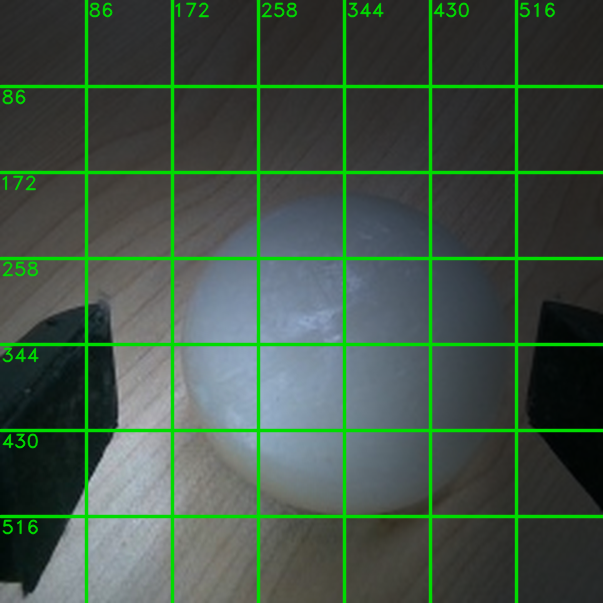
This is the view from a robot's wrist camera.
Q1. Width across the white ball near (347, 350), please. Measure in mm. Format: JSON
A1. {"value_mm": 62}

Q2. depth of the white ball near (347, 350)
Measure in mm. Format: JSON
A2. {"value_mm": 101}

